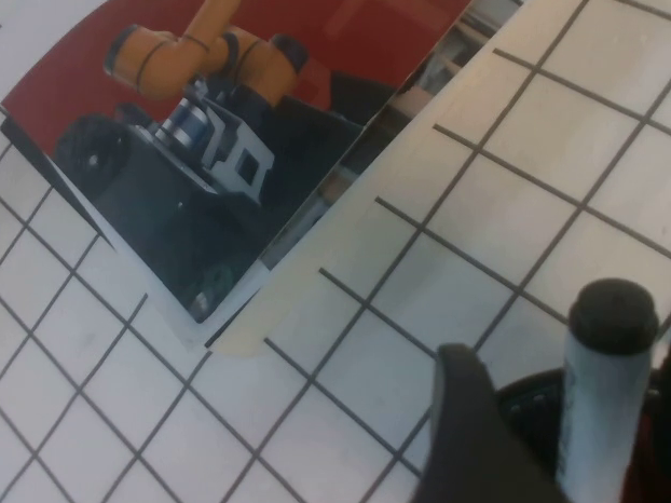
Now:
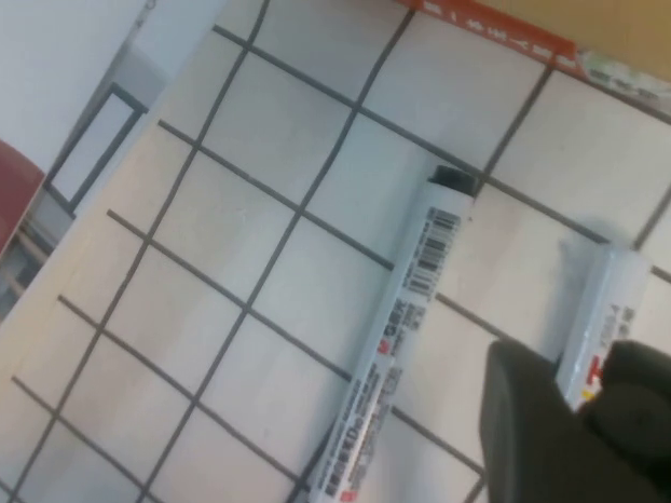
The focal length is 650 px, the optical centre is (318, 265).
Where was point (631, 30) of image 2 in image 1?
out of view
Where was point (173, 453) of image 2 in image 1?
[554, 257]
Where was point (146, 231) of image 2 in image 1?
[534, 63]
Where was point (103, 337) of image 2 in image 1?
[480, 157]
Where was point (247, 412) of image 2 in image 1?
[644, 215]
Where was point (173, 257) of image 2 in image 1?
[562, 83]
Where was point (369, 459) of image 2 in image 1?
out of view
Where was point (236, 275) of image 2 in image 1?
[634, 94]
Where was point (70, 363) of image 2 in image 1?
[441, 182]
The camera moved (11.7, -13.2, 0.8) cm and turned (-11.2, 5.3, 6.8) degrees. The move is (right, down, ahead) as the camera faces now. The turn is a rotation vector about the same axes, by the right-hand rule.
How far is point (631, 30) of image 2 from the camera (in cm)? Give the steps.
Same point in image 1: out of view, so can't triangulate
Depth by eye ≈ 18.4 cm
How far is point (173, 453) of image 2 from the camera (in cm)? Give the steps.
Same point in image 1: (554, 257)
Lens distortion: small
Corrected for the turn = (554, 257) rotated by (11.2, -5.3, -6.8) degrees = (483, 106)
Shift in y = 106 - 453 = -347 px
Pixels from centre = 106 - 265 = -159 px
Depth = (focal length * move down - pixels from centre * move ahead) / shift = (650 * (-13.2) - (-159) * 0.8) / (-347) = (-8580 - (-127.2)) / (-347) = -8452.8 / (-347) = 24.4 cm
